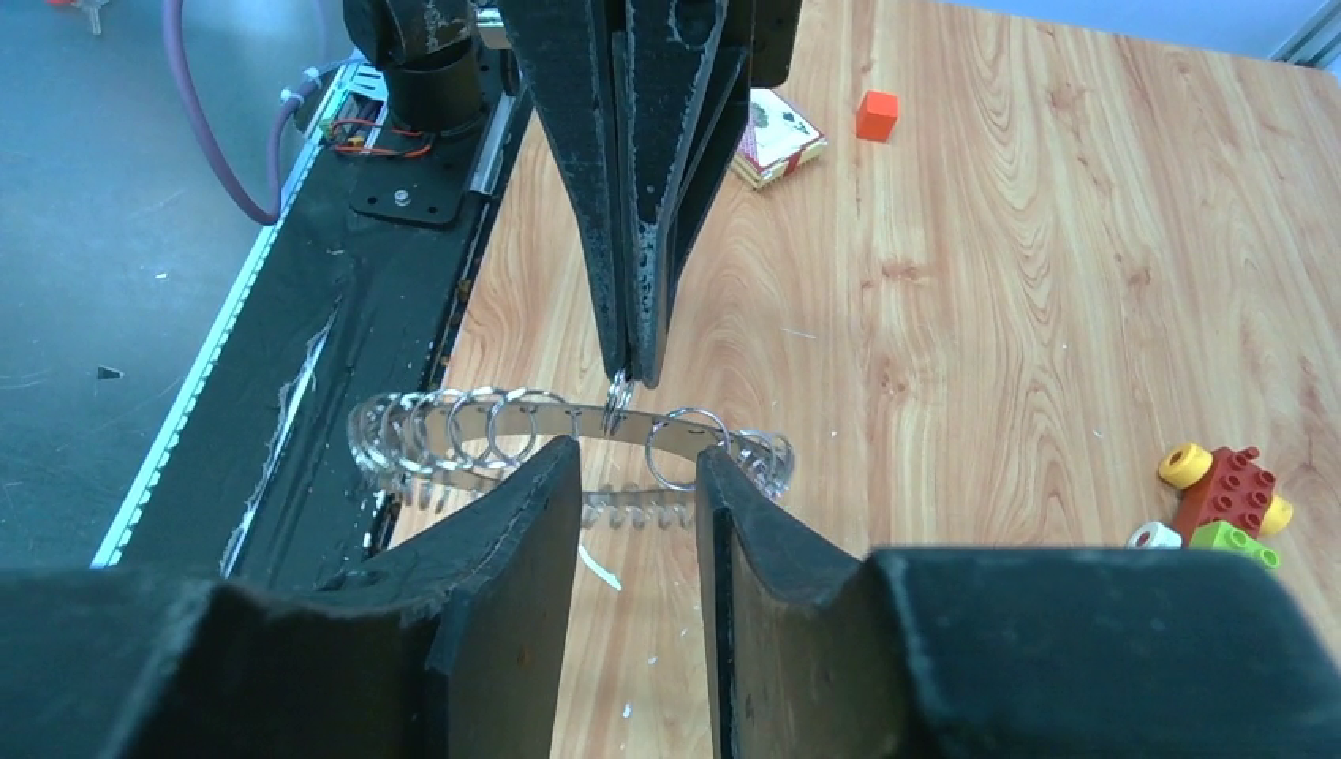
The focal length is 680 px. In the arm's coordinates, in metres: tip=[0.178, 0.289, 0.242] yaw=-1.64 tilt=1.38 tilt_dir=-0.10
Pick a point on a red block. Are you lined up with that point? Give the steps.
Red block: pixel (1226, 497)
Going straight down, the gripper lands at: (594, 620)
Error right in the picture ≈ 0.353 m
Error up in the picture ≈ 0.066 m
Picture right, in the arm's axes = (cos(yaw), sin(yaw)) = (cos(-1.64), sin(-1.64)) = (-0.069, -0.998)
Picture up, in the arm's axes = (-sin(yaw), cos(yaw)) = (0.998, -0.069)
Move = error right × picture right + error up × picture up = 0.353 × (-0.069, -0.998) + 0.066 × (0.998, -0.069) = (0.042, -0.357) m
Goal = tip + move = (0.178, 0.289) + (0.042, -0.357) = (0.220, -0.068) m
Distance to move = √(0.042² + (-0.357)²) = 0.359 m
Lined up (within 0.02 m)? 0.359 ≥ 0.02, so no
